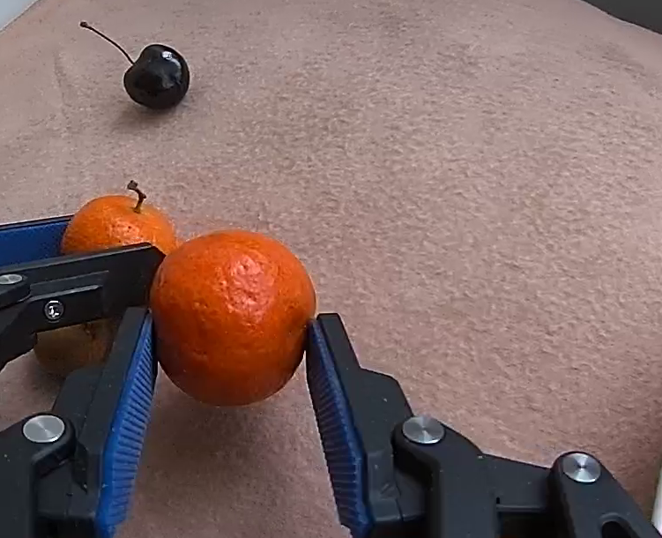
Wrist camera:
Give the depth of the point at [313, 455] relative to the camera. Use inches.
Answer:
5
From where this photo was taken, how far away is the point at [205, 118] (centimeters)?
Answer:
21
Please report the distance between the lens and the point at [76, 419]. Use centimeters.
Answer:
8
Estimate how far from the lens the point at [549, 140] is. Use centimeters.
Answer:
18
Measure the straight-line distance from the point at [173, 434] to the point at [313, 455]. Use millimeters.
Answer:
40
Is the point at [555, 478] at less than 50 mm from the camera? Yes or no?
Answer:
No.
